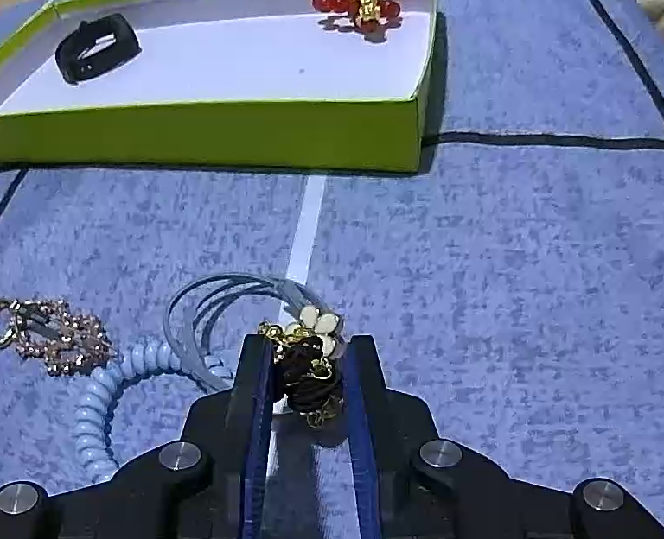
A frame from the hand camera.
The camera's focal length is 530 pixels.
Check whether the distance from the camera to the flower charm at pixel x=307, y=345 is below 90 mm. no
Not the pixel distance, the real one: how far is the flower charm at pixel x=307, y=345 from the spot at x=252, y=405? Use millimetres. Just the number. 41
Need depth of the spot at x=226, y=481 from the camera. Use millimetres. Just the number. 76
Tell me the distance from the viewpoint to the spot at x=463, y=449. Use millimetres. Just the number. 81
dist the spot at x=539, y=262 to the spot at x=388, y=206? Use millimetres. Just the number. 58
